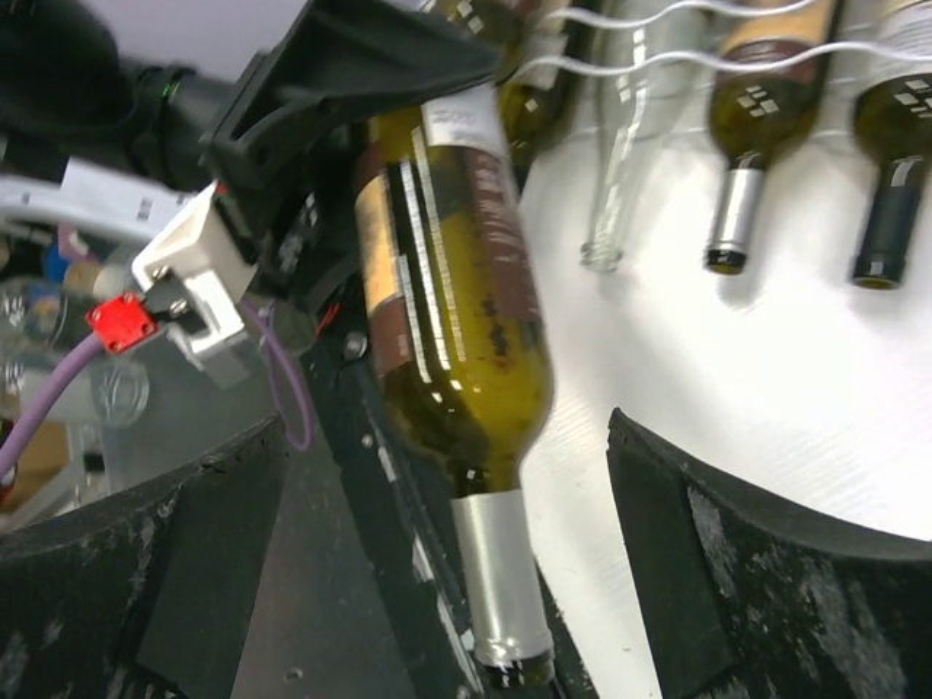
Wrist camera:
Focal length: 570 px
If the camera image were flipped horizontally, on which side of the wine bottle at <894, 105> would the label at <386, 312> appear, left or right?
Right.

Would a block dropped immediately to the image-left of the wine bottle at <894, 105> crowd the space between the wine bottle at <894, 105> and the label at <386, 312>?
Yes.

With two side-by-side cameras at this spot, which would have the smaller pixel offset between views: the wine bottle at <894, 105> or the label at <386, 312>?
The wine bottle.

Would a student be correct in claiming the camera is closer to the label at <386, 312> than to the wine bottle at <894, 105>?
Yes.

